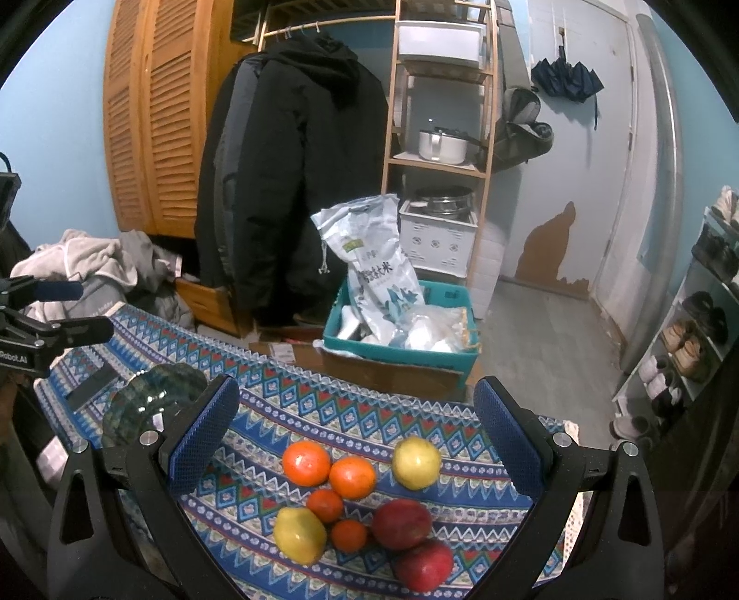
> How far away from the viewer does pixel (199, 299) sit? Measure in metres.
1.041 meters
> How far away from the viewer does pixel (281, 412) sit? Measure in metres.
0.433 meters
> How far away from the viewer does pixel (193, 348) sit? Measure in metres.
0.539 meters
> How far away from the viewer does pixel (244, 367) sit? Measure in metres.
0.510 meters
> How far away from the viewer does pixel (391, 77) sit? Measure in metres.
0.622 meters
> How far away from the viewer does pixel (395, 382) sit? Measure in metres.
0.660 meters
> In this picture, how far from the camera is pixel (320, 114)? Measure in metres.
0.601 meters
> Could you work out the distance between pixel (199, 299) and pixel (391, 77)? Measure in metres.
1.057 meters
